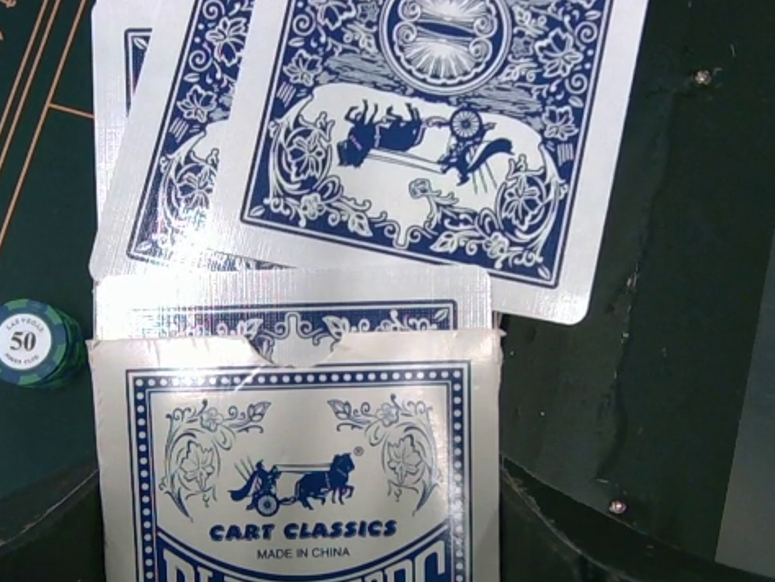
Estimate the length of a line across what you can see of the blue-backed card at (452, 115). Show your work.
Actual span: about 6.1 cm
Opposite edges: (252, 76), (617, 147)
Span in pixels = sqrt((617 - 252)^2 + (147 - 76)^2) = 372 px
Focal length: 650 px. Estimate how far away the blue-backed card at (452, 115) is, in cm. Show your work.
Depth = focal length * actual span / span in pixels = 650 * 6.1 / 372 = 10.7 cm
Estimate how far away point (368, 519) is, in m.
0.09
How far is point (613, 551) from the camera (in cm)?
8.0
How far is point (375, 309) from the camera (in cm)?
10.3
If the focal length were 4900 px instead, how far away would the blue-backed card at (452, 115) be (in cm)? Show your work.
Depth = focal length * actual span / span in pixels = 4900 * 6.1 / 372 = 80.3 cm
